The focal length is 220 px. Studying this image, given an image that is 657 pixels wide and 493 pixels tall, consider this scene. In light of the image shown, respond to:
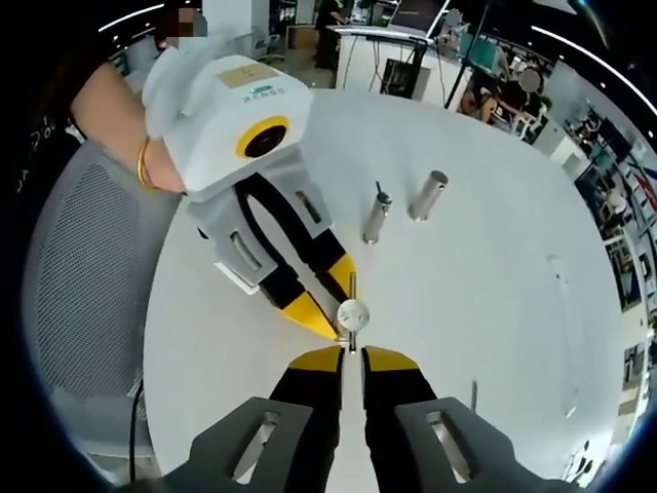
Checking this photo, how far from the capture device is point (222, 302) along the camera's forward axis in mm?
177

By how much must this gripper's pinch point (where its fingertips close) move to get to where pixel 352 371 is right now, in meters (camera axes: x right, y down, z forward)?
(0.005, 0.040, 0.038)

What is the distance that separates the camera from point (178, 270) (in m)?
0.18

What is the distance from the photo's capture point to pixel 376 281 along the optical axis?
0.20m

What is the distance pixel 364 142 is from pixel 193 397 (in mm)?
392

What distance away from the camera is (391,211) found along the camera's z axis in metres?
0.25

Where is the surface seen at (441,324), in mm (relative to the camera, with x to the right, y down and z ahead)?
(98, 72, 188)

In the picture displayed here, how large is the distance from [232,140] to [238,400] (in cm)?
19.0

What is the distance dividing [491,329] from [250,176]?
268 millimetres

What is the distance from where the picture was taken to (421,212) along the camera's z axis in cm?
23.2

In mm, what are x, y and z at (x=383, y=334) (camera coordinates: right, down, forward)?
(37, 74, 180)

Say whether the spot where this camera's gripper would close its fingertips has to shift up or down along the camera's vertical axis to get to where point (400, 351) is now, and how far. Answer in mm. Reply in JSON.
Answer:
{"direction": "down", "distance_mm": 28}

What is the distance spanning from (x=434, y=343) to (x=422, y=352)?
1.6cm

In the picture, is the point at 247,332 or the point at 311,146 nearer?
the point at 247,332

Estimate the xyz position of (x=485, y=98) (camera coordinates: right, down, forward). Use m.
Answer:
(1.314, -1.396, 1.289)

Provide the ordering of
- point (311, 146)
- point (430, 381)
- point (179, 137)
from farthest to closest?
point (311, 146), point (430, 381), point (179, 137)

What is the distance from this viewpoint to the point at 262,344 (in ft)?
0.54

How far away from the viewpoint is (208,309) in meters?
0.17

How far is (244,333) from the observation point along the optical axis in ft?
0.55

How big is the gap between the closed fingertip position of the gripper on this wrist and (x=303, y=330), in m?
0.06

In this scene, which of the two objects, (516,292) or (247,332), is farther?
(516,292)

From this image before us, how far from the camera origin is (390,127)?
34.2 cm

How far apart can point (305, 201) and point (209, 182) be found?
2.66 inches

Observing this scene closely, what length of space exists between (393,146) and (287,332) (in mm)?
302

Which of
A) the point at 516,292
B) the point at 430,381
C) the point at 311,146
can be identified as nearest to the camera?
the point at 430,381

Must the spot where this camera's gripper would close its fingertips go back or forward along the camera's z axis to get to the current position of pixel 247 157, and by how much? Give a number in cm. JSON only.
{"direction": "back", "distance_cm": 3.8}

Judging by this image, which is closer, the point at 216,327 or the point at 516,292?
the point at 216,327
